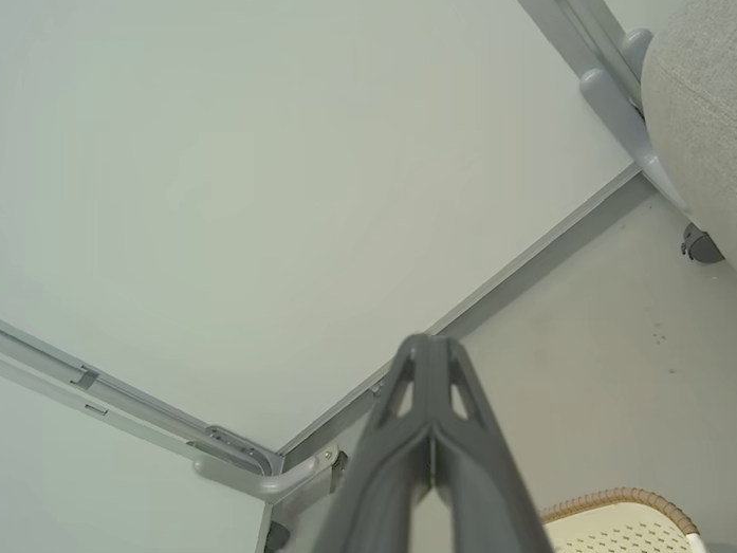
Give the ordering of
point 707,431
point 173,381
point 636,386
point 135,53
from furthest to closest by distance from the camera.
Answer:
point 173,381 > point 135,53 > point 636,386 > point 707,431

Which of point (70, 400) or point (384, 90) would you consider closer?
point (384, 90)

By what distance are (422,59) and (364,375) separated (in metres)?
0.60

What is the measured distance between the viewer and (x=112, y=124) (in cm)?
81.4

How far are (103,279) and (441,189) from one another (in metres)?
0.62

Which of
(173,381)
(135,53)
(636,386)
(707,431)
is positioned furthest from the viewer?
(173,381)

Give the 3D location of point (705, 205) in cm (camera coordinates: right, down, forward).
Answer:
(25.8, -5.6, 38.1)

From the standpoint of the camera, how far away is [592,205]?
0.83m

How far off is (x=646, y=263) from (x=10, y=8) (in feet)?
3.08

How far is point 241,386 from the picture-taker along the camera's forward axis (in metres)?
1.10

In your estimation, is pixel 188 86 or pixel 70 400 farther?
pixel 70 400

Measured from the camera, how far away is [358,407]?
114.1 centimetres

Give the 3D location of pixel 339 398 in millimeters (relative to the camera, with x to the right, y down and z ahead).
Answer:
(-61, 263, 1109)

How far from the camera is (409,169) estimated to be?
826 millimetres

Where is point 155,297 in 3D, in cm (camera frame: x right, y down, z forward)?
(-38.6, 4.0, 98.5)

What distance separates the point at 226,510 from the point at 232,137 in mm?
718

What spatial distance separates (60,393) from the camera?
38.25 inches

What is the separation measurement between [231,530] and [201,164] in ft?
2.28

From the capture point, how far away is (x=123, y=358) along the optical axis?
107.7cm

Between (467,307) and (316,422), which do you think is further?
(316,422)

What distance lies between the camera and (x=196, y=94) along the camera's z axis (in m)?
0.79

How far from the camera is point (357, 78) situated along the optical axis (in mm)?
762

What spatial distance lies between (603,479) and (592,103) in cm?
52.1
